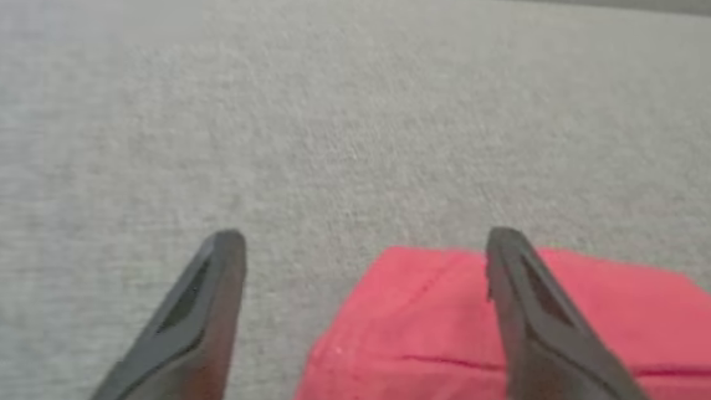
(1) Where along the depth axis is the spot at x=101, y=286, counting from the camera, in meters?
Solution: 0.131 meters
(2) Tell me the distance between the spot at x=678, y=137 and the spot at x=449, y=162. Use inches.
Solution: 3.7 inches
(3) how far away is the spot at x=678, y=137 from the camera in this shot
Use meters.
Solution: 0.213 meters
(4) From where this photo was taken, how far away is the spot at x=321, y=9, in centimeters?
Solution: 25.2 centimeters
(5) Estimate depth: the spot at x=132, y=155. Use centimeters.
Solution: 16.2 centimeters
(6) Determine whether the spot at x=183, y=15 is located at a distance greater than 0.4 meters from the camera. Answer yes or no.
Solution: No
